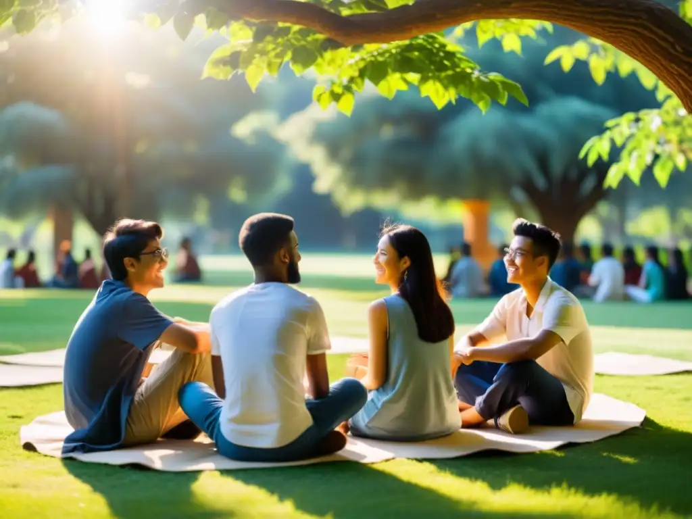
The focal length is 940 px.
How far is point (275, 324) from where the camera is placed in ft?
14.9

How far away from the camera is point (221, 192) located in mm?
31031

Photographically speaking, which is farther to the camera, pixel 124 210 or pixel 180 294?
pixel 124 210

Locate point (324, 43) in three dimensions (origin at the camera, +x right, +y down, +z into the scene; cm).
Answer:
(-13, -135, 588)

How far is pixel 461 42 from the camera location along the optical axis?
25078 millimetres

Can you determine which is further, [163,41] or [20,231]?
[20,231]

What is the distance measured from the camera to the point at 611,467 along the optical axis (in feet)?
15.4

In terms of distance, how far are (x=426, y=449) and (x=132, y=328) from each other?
1.69 metres

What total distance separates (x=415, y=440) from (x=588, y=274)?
1576 cm

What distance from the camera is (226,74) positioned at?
22.5 feet

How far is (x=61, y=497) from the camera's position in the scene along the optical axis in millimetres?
4066

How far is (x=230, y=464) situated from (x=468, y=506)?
129cm

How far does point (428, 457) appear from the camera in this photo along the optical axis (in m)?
4.86

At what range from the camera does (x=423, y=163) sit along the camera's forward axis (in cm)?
2402

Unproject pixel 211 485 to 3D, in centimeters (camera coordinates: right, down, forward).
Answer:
(-61, 103, 428)

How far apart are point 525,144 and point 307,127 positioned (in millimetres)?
5996

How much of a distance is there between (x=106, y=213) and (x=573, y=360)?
82.8ft

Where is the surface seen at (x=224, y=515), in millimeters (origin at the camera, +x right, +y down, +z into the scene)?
(-489, 1032, 3801)

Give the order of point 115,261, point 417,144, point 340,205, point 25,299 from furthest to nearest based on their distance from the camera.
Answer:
point 340,205, point 417,144, point 25,299, point 115,261

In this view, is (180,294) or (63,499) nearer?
(63,499)

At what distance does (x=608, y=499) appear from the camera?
159 inches

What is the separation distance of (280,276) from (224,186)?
26358 mm

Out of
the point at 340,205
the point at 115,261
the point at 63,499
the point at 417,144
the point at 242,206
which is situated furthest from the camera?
the point at 242,206
